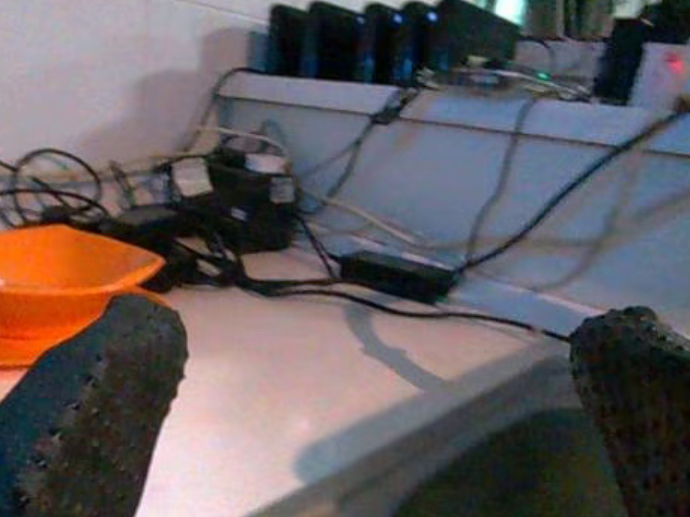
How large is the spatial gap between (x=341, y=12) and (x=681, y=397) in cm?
86.2

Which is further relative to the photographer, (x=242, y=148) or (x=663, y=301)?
(x=242, y=148)

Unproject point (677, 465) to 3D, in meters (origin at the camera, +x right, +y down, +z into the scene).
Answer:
(0.042, 0.026, 0.076)

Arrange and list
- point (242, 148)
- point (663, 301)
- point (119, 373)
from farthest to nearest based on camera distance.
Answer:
point (242, 148), point (663, 301), point (119, 373)

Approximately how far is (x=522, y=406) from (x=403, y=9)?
20.98 inches

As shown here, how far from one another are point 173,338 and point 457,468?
336 mm

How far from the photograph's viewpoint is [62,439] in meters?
0.06

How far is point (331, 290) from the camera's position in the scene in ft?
2.12

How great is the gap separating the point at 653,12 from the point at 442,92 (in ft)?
0.69

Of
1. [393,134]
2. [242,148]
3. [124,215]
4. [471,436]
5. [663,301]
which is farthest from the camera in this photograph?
[242,148]

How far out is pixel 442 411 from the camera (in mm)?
440

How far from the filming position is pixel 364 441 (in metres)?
0.39

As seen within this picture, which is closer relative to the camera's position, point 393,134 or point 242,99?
point 393,134

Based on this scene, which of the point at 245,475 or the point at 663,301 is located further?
the point at 663,301

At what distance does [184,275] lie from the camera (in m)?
0.63

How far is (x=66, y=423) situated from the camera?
6.3 centimetres

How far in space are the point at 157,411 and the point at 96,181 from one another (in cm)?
80.0

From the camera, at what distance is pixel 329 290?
64.8 cm

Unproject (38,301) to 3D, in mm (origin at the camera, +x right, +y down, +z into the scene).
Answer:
(-222, 31, 434)

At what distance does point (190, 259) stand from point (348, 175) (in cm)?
24.7

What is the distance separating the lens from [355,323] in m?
0.59

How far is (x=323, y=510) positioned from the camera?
0.32m

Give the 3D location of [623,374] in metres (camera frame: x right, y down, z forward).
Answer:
(0.040, 0.017, 0.087)
